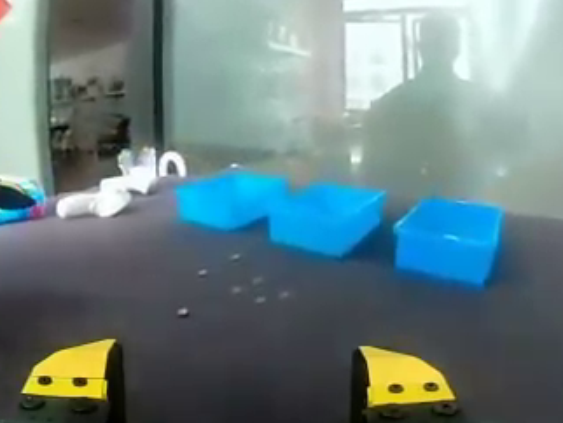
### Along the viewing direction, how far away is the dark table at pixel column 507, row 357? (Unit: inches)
9.2

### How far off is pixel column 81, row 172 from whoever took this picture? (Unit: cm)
162.2

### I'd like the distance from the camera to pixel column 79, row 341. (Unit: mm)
253

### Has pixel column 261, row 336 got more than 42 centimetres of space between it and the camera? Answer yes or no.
No

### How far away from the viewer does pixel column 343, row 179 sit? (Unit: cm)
76.6

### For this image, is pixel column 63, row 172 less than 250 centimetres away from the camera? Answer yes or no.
Yes

